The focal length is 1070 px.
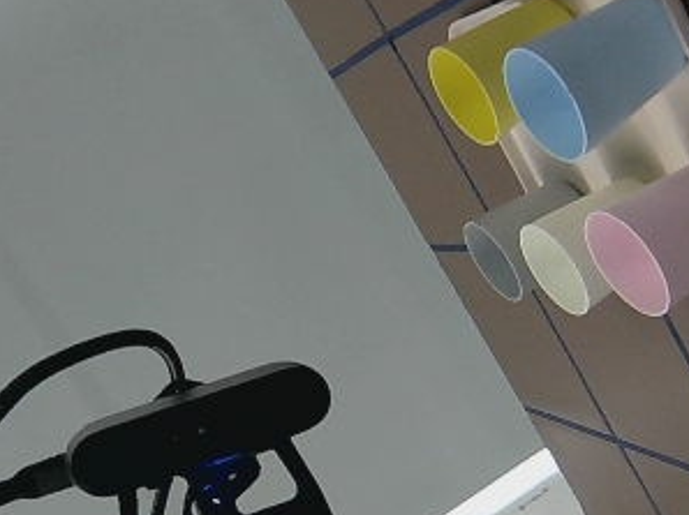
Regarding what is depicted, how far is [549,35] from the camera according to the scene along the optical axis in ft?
2.15

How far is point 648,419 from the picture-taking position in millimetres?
1055

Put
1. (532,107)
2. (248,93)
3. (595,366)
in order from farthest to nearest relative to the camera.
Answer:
(248,93) > (595,366) > (532,107)

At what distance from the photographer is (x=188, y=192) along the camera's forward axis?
220.5cm

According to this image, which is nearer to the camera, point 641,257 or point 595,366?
point 641,257

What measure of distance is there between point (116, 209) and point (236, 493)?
1903 millimetres

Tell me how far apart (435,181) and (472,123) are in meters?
0.41

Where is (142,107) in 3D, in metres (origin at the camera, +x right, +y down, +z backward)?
(-0.411, -0.305, -2.177)

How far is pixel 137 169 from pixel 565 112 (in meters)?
1.62

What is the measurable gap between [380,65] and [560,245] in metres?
0.43

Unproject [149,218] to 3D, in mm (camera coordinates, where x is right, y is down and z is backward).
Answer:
(-401, -82, -2188)

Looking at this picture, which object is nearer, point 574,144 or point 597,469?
point 574,144

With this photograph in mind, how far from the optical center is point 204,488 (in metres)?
0.33

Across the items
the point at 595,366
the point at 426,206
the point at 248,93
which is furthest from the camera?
the point at 248,93

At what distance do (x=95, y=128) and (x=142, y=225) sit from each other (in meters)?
0.22

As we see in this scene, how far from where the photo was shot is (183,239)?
86.86 inches

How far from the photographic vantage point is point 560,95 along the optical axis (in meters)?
0.66

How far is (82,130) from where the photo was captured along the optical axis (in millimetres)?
2151

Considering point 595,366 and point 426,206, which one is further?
point 426,206

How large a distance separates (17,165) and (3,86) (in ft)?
0.51

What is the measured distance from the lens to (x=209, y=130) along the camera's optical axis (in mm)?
2210

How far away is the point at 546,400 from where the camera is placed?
4.249 feet

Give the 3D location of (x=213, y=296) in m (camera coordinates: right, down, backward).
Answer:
(-0.272, 0.081, -2.224)
